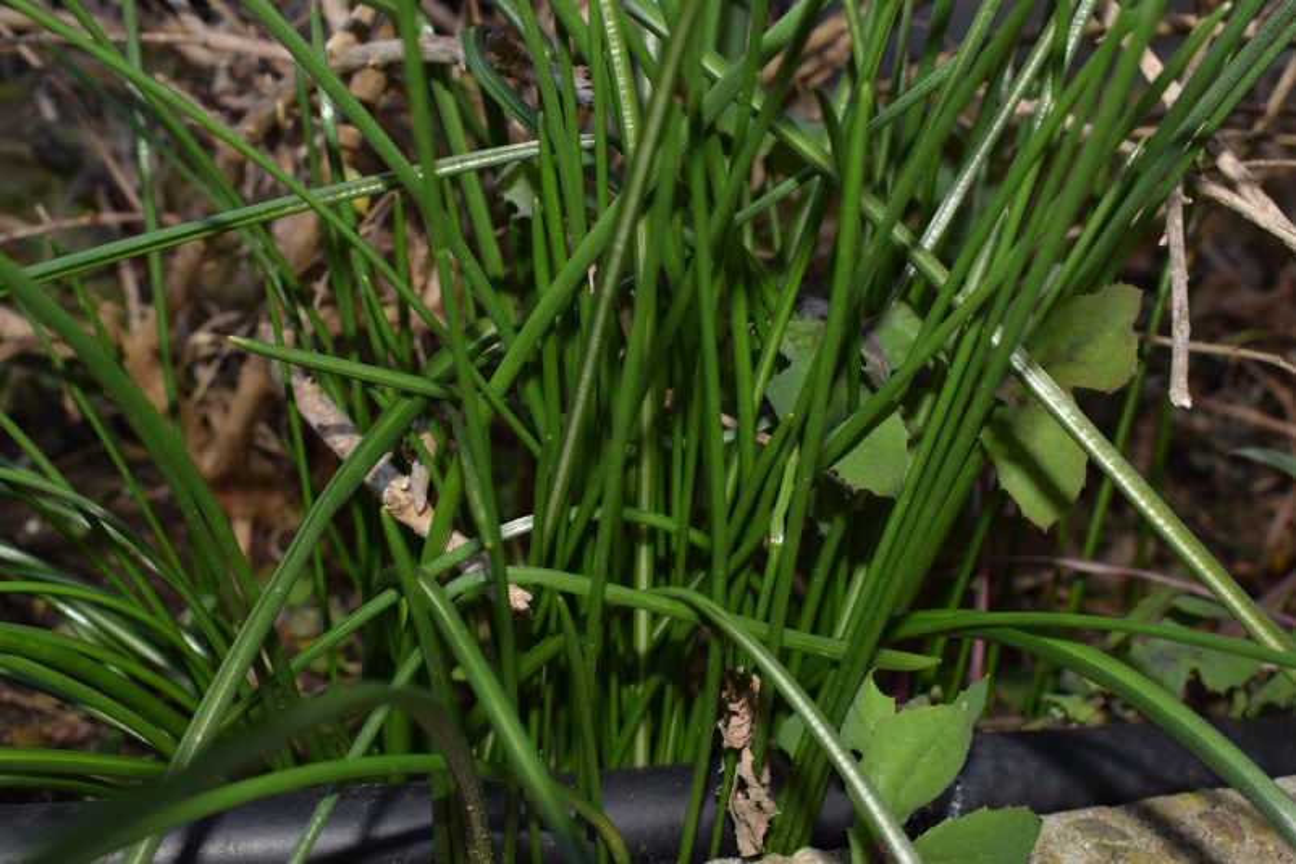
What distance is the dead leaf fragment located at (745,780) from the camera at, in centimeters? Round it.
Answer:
34
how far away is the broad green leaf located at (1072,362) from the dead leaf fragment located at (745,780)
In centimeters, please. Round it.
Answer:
11
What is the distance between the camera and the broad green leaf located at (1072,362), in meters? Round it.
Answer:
0.36
